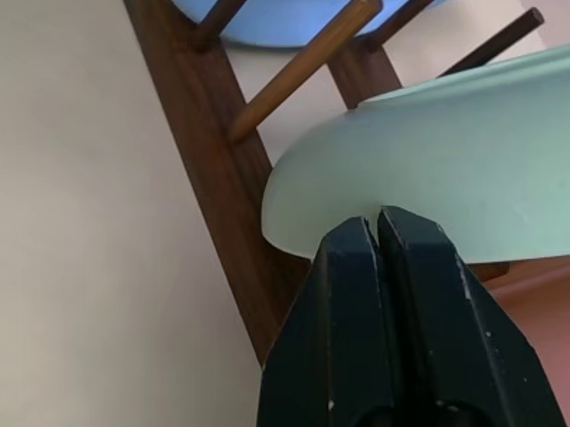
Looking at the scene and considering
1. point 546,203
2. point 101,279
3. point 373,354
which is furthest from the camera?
point 101,279

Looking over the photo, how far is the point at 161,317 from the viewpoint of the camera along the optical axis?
188mm

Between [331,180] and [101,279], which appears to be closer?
[331,180]

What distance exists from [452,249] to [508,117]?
31 mm

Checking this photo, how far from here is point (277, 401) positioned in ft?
0.203

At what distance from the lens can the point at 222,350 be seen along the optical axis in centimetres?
19.5

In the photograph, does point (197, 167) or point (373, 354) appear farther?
point (197, 167)

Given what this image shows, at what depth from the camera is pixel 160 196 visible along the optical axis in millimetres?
206

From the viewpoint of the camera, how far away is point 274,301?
189 millimetres

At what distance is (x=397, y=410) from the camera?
60mm

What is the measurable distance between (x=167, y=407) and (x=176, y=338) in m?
0.022

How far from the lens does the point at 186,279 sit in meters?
0.198

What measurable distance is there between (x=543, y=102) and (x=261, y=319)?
0.126 meters

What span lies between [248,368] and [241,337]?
0.036 ft

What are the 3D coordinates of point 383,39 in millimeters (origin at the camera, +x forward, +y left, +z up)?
(275, -49, 86)

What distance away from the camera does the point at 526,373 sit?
0.205 feet

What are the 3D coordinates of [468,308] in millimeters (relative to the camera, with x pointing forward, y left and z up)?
(67, -22, -11)

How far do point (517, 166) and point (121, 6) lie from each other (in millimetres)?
188

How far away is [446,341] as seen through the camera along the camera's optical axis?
63 millimetres

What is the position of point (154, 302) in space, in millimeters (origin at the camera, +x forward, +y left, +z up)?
(189, 42, -29)

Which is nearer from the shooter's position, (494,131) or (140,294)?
(494,131)

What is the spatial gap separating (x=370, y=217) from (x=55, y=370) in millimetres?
109

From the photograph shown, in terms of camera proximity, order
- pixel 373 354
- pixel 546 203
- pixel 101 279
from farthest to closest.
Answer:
pixel 101 279, pixel 546 203, pixel 373 354
